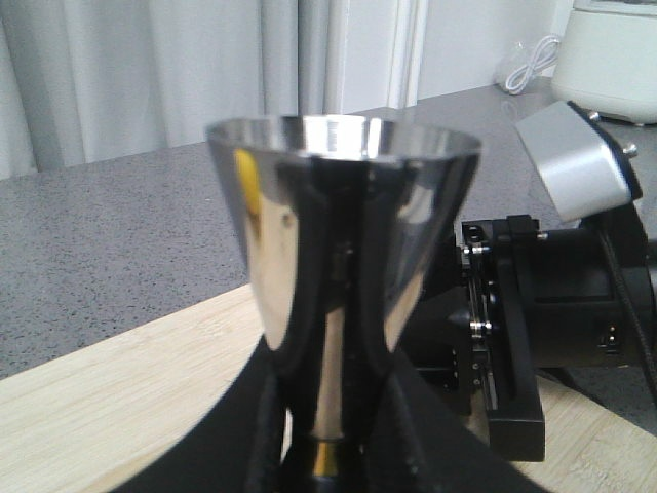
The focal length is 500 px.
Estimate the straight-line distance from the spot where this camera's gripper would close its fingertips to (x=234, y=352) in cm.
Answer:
16.0

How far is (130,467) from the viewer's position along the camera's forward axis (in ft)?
0.665

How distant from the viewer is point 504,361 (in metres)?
0.200

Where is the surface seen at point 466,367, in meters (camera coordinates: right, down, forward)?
(0.057, 0.059, 0.210)

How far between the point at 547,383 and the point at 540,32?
3.412 ft

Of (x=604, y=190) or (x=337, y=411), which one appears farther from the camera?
(x=604, y=190)

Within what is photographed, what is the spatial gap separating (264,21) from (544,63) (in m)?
0.626

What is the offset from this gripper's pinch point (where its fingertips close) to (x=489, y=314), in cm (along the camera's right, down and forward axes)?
(6.9, 0.5, 10.1)

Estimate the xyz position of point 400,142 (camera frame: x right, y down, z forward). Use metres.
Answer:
(0.016, -0.018, 0.111)

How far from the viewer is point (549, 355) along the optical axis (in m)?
0.220

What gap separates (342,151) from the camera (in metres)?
0.112

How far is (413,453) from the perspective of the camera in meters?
0.066

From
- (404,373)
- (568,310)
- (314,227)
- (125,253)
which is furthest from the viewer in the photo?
(125,253)

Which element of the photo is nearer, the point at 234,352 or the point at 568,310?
the point at 568,310

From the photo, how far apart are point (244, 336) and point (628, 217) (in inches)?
7.59

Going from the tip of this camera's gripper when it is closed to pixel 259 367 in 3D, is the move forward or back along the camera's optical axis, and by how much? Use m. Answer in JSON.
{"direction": "back", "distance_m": 0.028}

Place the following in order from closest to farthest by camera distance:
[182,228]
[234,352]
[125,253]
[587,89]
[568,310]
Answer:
[568,310] < [234,352] < [125,253] < [182,228] < [587,89]

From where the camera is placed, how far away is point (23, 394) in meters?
0.233

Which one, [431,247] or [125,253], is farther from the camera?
[125,253]

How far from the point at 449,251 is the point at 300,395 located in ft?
0.588

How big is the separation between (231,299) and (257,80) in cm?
42.8

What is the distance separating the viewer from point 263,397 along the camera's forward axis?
7.9 cm

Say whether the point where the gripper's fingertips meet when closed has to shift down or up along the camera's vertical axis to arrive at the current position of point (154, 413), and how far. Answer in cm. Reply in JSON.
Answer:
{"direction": "down", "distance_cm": 5.1}

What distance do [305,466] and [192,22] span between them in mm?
616

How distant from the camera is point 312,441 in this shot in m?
0.072

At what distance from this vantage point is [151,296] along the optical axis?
0.338 m

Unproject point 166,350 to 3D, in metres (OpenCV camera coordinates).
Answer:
(-0.084, 0.065, 0.264)
